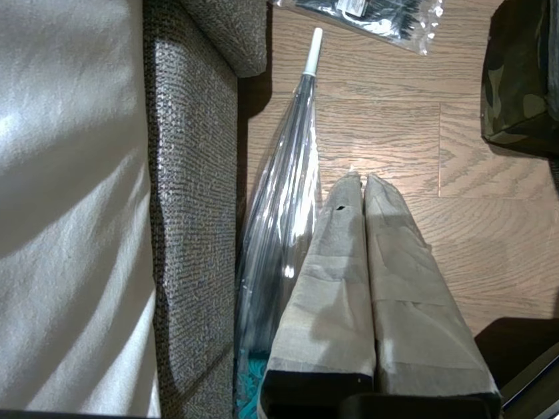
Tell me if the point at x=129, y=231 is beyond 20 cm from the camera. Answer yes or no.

Yes.

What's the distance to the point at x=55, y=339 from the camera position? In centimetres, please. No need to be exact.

18

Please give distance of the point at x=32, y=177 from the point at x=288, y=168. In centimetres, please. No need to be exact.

41

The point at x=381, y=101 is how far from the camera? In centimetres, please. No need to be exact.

59

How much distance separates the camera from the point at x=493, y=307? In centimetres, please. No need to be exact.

57

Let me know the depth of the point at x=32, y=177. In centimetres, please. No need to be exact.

17

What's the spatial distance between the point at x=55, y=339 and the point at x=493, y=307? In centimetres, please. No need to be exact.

55

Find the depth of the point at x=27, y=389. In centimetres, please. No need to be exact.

17

